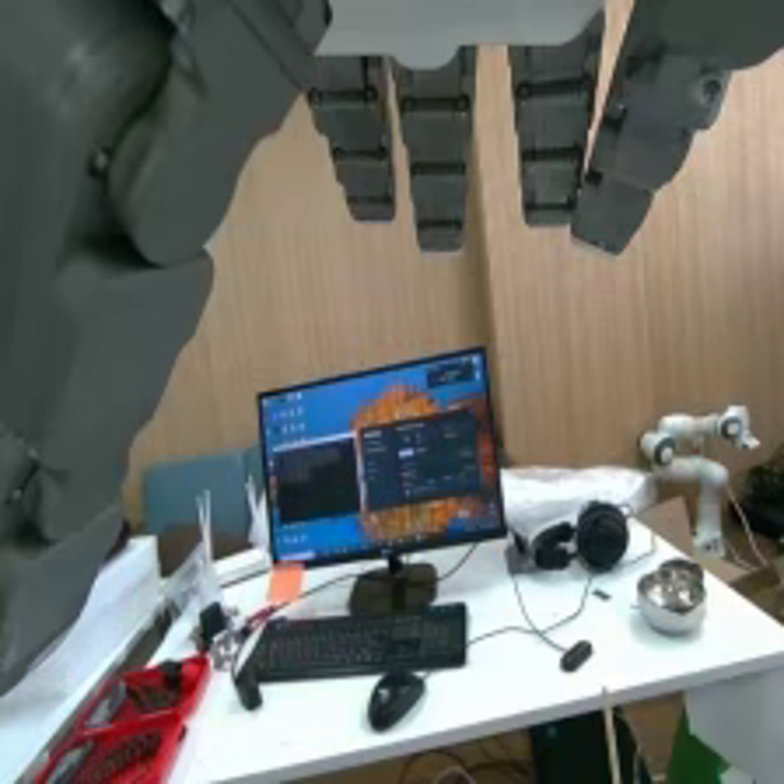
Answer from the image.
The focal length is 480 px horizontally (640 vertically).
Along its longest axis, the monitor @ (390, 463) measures 538 millimetres.
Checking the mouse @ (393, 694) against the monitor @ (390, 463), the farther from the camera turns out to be the monitor.
